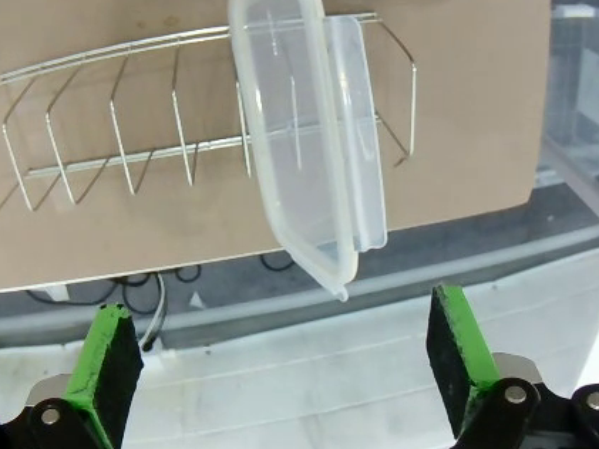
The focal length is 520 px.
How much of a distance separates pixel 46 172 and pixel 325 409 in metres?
1.287

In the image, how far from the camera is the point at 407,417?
1.425 meters

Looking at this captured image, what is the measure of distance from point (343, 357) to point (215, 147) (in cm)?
134.3

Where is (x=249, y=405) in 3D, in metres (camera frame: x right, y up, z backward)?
(-0.156, -0.572, -1.557)

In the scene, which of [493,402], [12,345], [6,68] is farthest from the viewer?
[12,345]

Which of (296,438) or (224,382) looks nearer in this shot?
(296,438)

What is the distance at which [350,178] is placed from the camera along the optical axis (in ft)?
0.869

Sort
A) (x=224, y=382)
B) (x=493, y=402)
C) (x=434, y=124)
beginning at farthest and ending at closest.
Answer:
(x=224, y=382) → (x=434, y=124) → (x=493, y=402)

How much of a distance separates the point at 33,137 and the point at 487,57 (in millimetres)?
383

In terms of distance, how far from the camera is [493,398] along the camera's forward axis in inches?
3.65

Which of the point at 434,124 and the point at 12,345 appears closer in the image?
the point at 434,124

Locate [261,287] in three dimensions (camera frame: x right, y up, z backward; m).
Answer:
(-0.127, -0.210, -1.700)

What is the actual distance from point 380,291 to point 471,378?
1.666 metres

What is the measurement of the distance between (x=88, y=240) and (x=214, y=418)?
1244mm

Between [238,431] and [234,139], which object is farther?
[238,431]

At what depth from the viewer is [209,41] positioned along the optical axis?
36.4cm

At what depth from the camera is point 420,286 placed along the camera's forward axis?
173.9 centimetres

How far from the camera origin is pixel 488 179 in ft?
1.509

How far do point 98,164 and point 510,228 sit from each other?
1.522 m

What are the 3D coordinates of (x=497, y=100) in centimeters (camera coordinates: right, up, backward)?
(17.0, 10.5, -41.3)

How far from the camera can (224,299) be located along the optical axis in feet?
5.635

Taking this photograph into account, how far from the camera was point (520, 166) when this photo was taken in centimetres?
45.6

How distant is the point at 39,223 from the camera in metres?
0.432
